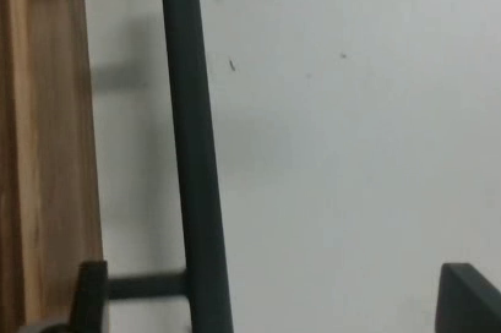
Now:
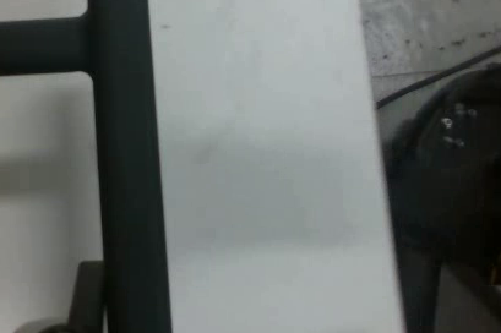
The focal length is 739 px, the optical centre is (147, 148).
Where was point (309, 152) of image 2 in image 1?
out of view
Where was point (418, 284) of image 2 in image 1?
out of view
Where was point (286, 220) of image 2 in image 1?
out of view
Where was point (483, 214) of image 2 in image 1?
out of view
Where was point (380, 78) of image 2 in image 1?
out of view
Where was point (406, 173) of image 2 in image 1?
out of view
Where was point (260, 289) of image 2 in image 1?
out of view
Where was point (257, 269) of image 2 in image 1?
out of view
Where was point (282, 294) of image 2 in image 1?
out of view
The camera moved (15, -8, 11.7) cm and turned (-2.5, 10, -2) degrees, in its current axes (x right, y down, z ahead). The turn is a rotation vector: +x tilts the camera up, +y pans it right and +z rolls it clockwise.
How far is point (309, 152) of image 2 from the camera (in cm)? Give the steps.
Same point in image 1: out of view, so can't triangulate
Depth ≈ 25.8 cm
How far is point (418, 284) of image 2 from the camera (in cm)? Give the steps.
Same point in image 1: out of view, so can't triangulate
Depth ≈ 65.8 cm
